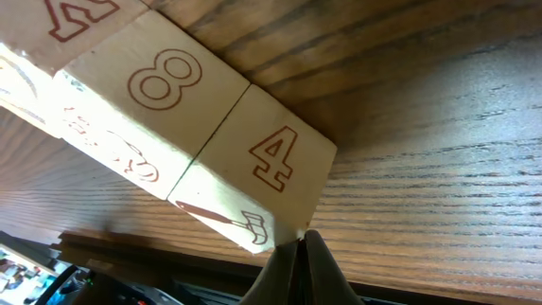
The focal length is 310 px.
Q: How far does the pale yellow block seen at <255, 176> lie from the point of view of this shot, in cm?
A: 7.4 centimetres.
Q: Determine the physical width of the pale yellow block seen at <255, 176>. (Unit: cm)
A: 3.1 centimetres.
